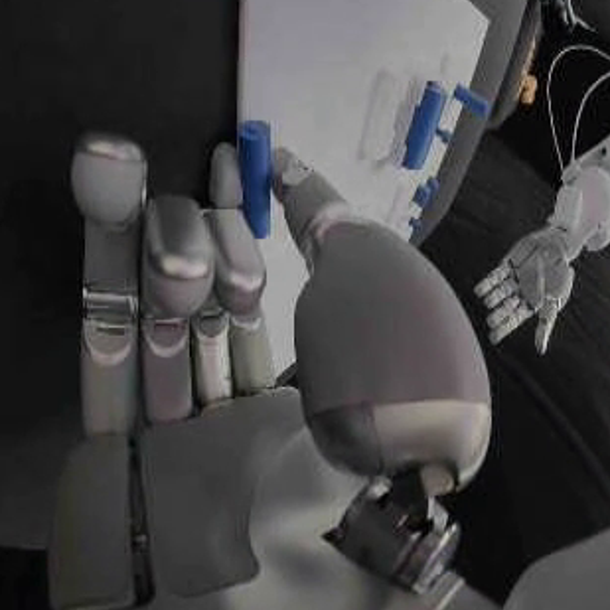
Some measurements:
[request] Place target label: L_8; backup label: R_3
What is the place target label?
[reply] The place target label is L_8.
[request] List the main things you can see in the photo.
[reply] Two robotic hands, several blue pieces, a pale board, a thin pale cable and dark surroundings are in view.
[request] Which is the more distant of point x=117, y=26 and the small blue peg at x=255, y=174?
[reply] small blue peg at x=255, y=174
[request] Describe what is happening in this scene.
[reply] A grey robotic hand is in the foreground, with a blue cylindrical piece between its thumb and fingers. Behind it is a pale board with more blue pieces near its right side. A second, lighter robotic hand is open on the right against a dark background.
